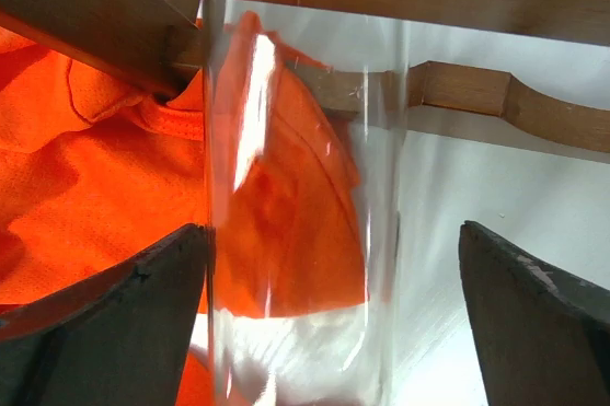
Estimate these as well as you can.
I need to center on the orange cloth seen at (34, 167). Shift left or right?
My answer: left.
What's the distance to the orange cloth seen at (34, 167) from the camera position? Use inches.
About 7 inches.
